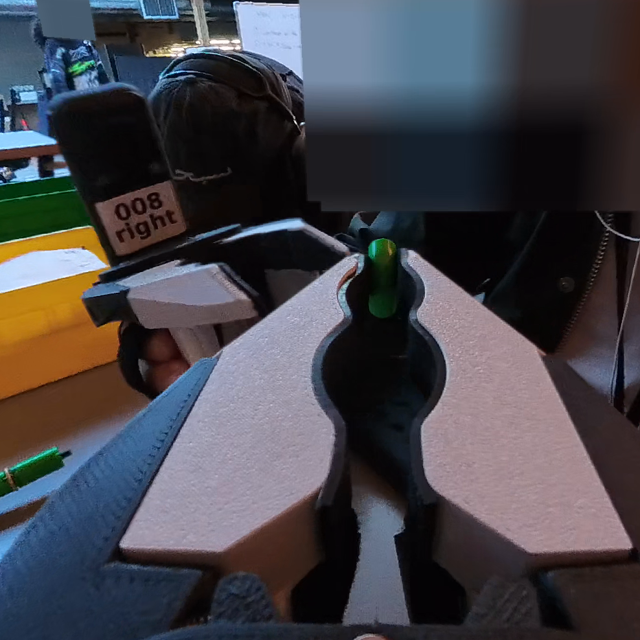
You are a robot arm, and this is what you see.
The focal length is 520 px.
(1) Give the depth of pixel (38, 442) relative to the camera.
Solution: 18.2 in
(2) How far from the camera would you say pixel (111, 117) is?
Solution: 10.3 in
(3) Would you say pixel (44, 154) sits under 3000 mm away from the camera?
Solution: Yes
